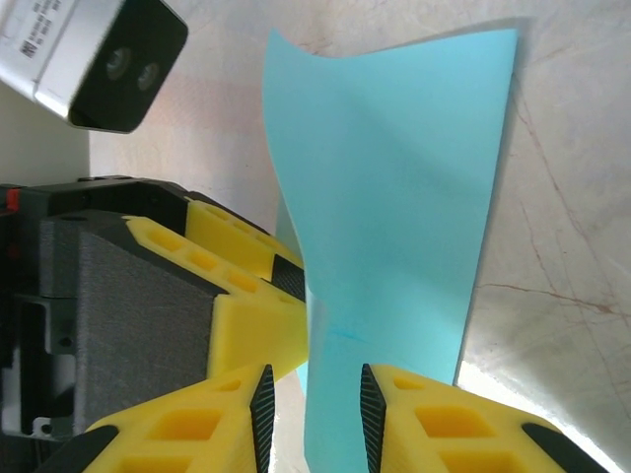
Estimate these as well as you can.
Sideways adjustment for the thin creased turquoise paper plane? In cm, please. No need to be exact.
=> 2 centimetres to the right
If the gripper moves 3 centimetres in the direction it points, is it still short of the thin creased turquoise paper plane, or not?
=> Yep
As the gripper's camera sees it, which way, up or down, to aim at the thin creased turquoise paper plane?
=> Up
